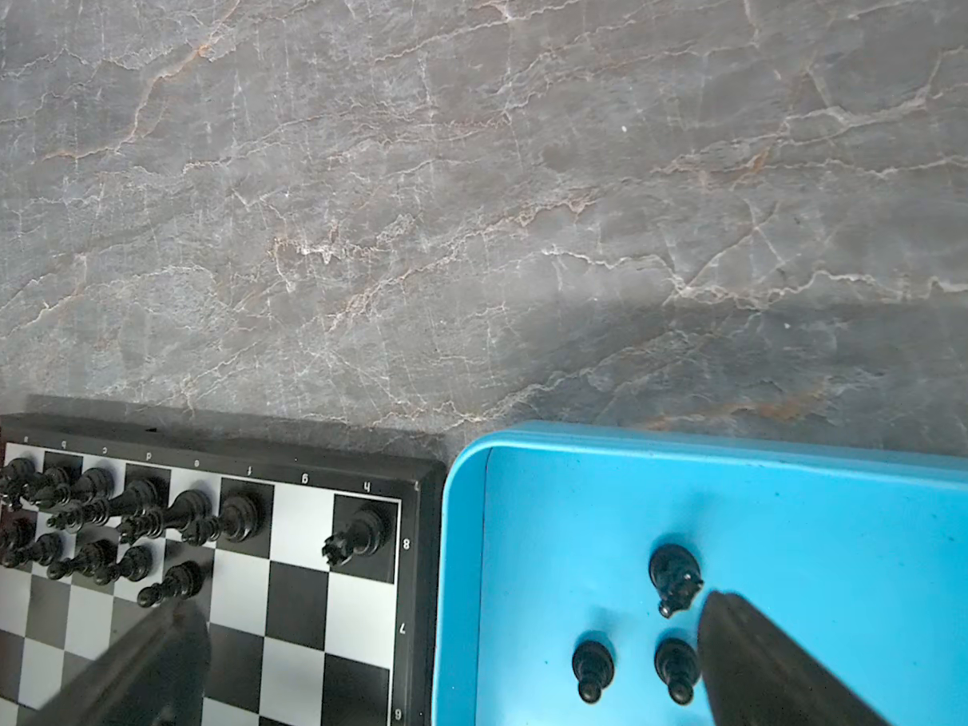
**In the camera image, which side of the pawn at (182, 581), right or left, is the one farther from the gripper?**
left

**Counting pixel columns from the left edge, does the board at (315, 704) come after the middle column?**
no

